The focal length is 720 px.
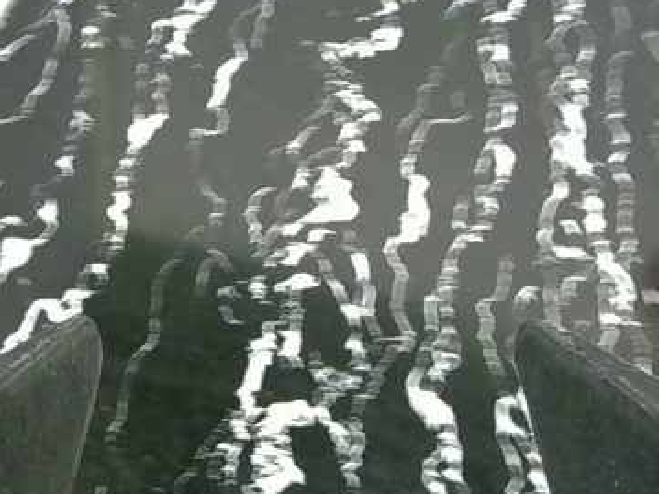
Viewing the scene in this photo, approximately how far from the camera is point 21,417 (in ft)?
0.308

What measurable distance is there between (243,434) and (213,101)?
215 mm

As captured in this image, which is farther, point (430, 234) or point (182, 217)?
point (430, 234)

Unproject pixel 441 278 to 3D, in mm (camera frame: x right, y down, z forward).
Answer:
(69, 19, 441)

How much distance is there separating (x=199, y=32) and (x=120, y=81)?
2.74 inches

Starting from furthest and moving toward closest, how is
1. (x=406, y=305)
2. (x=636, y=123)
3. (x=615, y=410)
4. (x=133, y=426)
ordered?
(x=636, y=123) → (x=406, y=305) → (x=133, y=426) → (x=615, y=410)

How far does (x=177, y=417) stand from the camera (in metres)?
0.366

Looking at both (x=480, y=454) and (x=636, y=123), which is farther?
(x=636, y=123)

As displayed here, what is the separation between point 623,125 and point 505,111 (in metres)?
0.097

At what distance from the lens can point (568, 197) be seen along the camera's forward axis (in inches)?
19.45

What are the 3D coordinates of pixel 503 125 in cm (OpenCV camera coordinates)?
(12.4, -8.6, 51.1)

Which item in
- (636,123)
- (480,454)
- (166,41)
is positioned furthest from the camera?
(636,123)

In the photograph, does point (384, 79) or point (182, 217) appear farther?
point (384, 79)

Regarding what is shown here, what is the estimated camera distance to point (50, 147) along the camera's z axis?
0.421 m

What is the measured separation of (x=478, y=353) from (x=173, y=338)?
0.176 m

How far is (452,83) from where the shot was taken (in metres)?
0.519

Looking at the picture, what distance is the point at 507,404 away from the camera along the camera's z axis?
13.3cm

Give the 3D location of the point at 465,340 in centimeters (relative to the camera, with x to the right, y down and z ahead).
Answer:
(8.0, 5.6, 42.5)

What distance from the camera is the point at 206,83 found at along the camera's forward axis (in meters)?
0.469

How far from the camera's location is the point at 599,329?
0.449 meters

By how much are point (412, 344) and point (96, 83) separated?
10.00 inches

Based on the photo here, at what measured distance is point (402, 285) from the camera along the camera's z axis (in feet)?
1.416

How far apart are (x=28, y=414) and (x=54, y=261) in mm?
314
